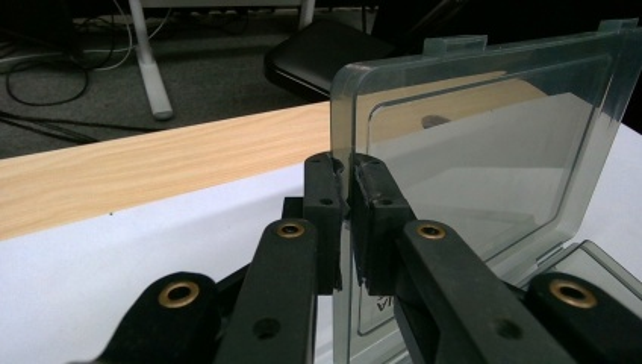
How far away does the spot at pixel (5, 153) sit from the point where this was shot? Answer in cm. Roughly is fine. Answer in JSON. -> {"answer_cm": 99}
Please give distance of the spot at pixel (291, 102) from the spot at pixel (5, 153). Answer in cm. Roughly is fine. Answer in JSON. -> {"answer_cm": 98}
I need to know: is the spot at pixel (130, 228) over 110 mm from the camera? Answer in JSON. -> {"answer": true}
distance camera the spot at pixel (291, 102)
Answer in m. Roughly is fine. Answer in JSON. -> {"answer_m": 1.44}
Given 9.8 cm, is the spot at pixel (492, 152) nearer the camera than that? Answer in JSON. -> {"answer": false}
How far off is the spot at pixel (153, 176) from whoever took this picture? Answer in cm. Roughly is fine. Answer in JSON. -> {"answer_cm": 27}
